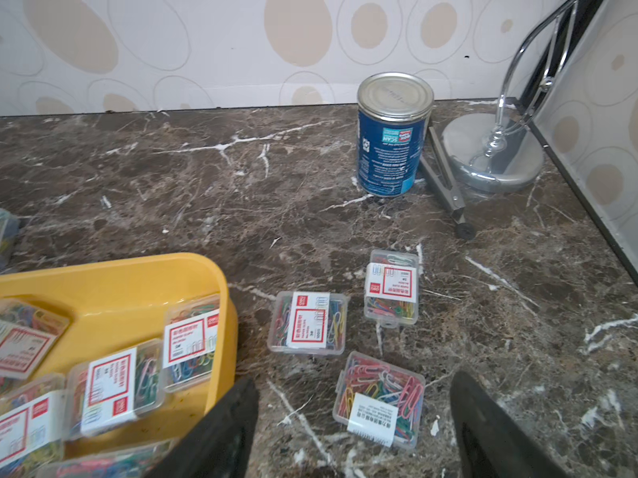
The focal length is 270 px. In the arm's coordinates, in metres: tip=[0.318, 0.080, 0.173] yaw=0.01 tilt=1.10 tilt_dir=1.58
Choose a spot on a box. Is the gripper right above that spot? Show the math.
Box: pixel (381, 396)
Going straight down, the gripper lands at: (355, 422)
Gap right in the picture ≈ 0.020 m
Gap up in the picture ≈ 0.017 m
Picture right, in the arm's axes = (cos(yaw), sin(yaw)) = (cos(0.01), sin(0.01)) = (1.000, 0.010)
Picture up, in the arm's axes = (-sin(yaw), cos(yaw)) = (-0.010, 1.000)
Move = gap right × picture right + gap up × picture up = 0.020 × (1.000, 0.010) + 0.017 × (-0.010, 1.000) = (0.020, 0.017) m
New position = tip + move = (0.318, 0.080) + (0.020, 0.017) = (0.338, 0.097) m
Length of the move = √(0.020² + 0.017²) = 0.026 m
Lined up (within 0.02 m)? 0.026 ≥ 0.02, so no
